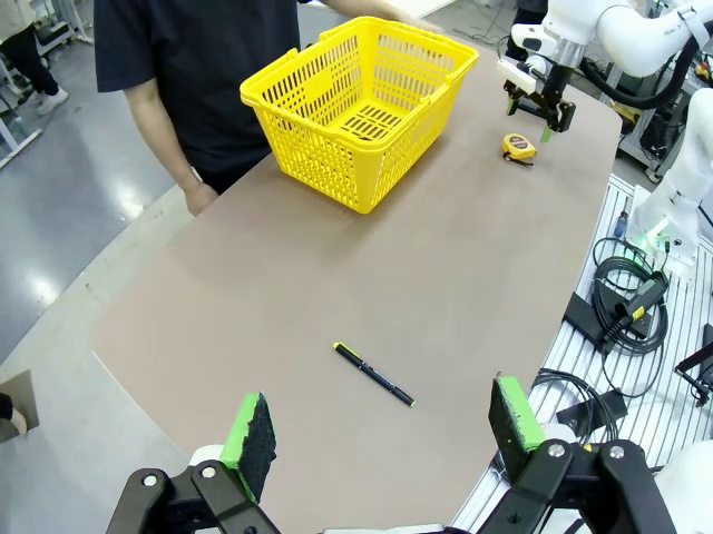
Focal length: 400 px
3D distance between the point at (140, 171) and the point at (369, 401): 206.4 centimetres
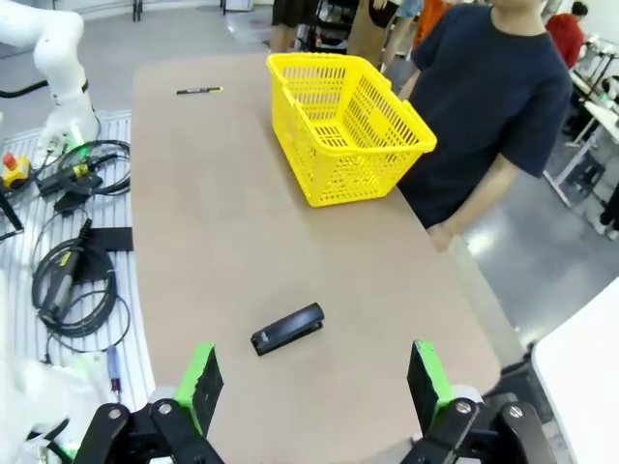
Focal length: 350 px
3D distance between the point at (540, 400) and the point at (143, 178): 151.0 centimetres
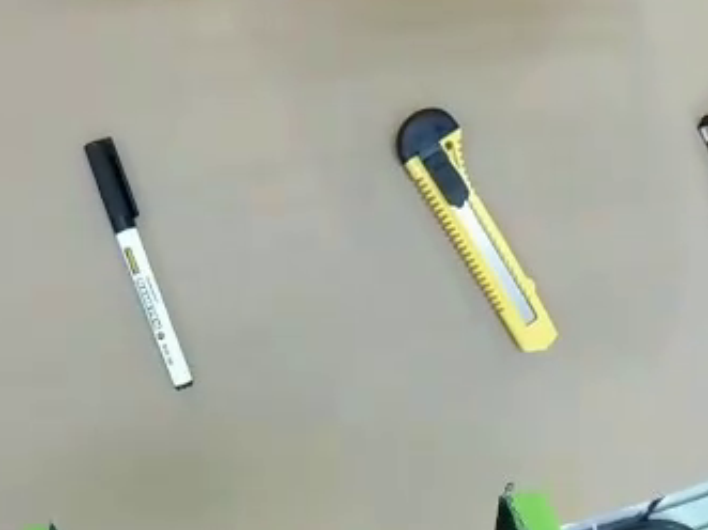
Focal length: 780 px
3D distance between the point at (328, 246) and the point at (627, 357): 19.1 centimetres
